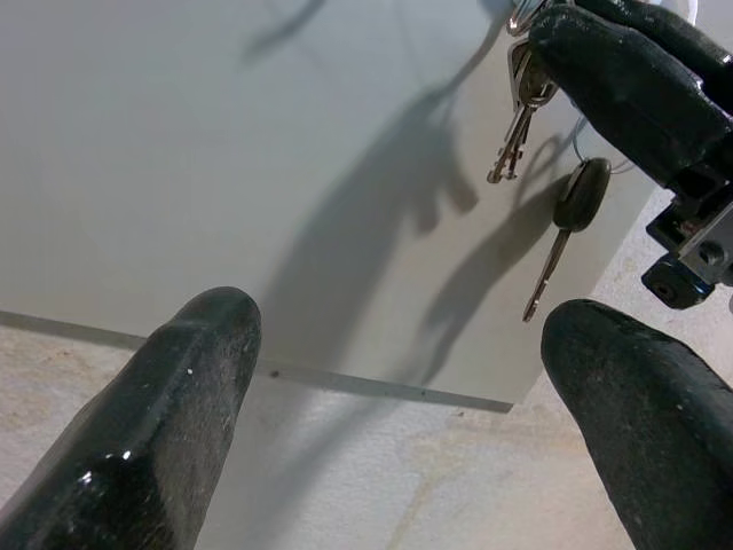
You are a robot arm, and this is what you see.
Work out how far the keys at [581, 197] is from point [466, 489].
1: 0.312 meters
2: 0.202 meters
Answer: 2
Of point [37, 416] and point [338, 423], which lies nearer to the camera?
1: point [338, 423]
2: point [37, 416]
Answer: 2
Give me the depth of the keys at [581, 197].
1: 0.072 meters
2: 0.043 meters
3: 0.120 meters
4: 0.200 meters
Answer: 4
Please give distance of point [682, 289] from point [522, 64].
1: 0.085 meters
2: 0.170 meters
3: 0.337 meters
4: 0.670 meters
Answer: 1
